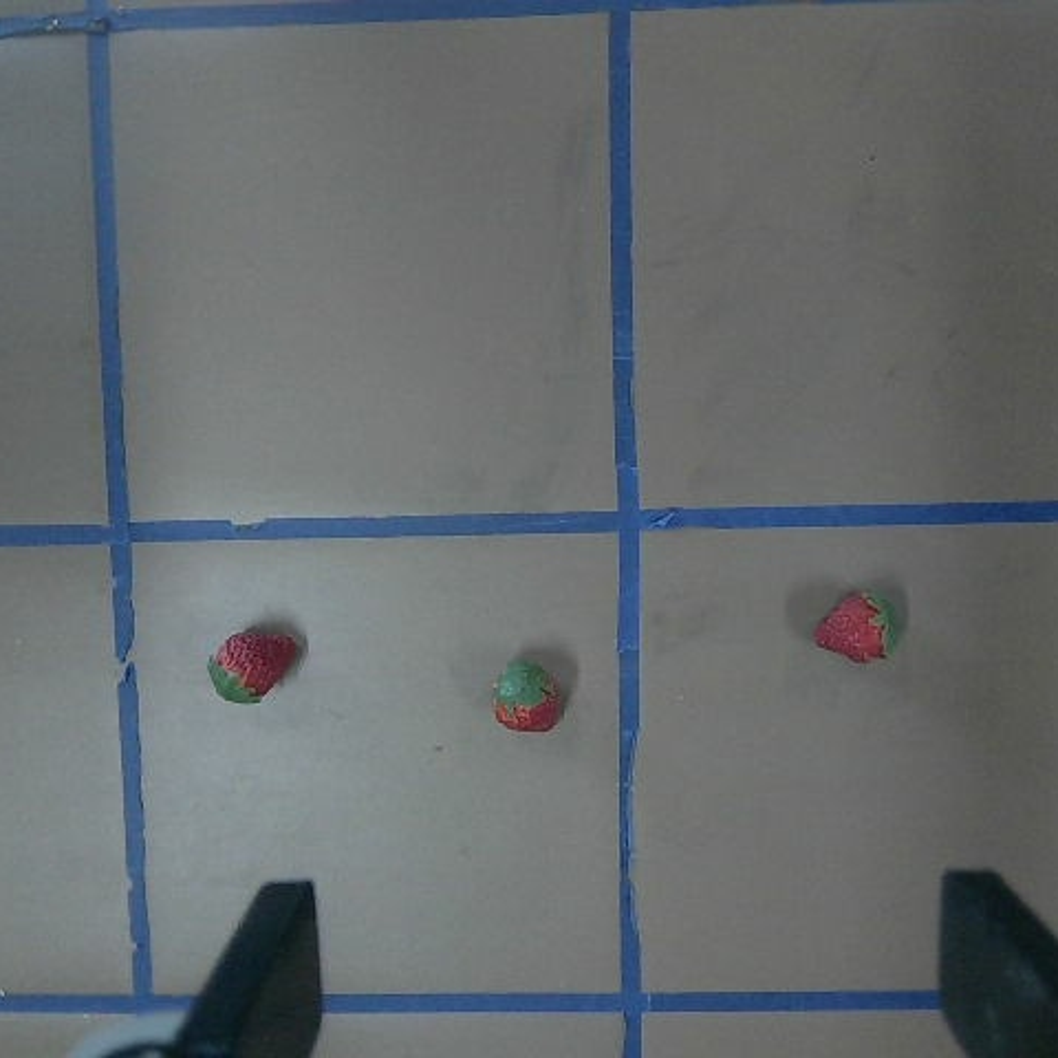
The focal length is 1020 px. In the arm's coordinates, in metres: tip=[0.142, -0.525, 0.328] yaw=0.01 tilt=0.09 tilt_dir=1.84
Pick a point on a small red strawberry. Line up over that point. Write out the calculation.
Small red strawberry: at (858, 629)
Going straight down, the gripper lands at: (595, 641)
Offset right in the picture ~ 0.117 m
Offset up in the picture ~ 0.007 m
Picture right, in the arm's axes = (cos(yaw), sin(yaw)) = (cos(0.01), sin(0.01)) = (1.000, 0.010)
Picture up, in the arm's axes = (-sin(yaw), cos(yaw)) = (-0.010, 1.000)
Move = offset right * picture right + offset up * picture up = 0.117 * (1.000, 0.010) + 0.007 * (-0.010, 1.000) = (0.117, 0.008) m
New position = tip + move = (0.142, -0.525) + (0.117, 0.008) = (0.259, -0.517) m
Length of the move = sqrt(0.117**2 + 0.008**2) = 0.117 m
Lined up before the move (within 0.02 m)? 0.117 >= 0.02, so no
